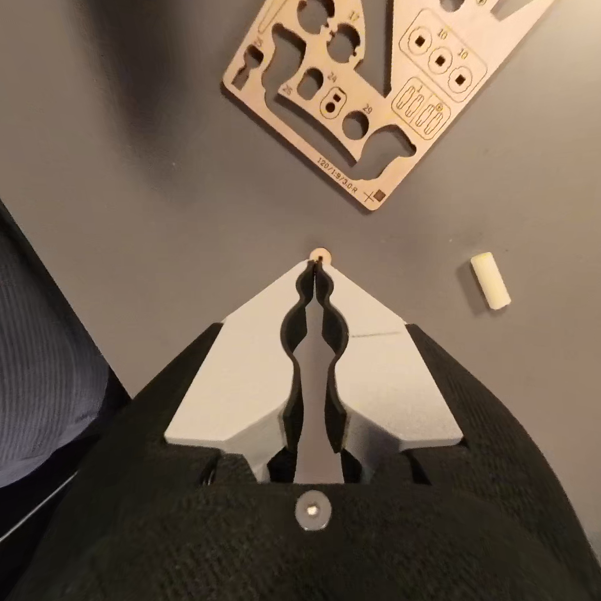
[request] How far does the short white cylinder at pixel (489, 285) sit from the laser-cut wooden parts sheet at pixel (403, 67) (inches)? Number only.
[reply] 4.1
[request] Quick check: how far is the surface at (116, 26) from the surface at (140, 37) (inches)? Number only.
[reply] 0.5
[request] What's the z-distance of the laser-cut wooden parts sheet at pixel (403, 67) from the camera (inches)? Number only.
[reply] 4.9
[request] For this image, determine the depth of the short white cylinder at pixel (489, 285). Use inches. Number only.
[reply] 5.7
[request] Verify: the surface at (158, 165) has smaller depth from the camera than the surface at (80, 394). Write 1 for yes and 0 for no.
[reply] 1
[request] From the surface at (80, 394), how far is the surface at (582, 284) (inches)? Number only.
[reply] 14.4
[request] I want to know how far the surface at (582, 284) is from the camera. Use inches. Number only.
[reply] 5.7
